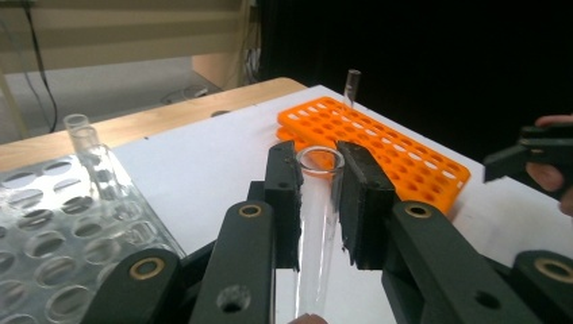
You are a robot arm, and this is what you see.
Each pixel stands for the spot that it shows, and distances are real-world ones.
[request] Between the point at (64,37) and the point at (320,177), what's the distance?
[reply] 155.5 cm
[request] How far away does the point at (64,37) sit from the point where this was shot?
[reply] 121.4 cm
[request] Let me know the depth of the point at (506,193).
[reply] 42.9 cm
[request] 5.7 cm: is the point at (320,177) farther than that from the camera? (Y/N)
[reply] Y
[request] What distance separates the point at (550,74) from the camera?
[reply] 81.2 cm
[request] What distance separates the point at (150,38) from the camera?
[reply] 145.4 cm
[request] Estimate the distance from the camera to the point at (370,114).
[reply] 55.7 cm
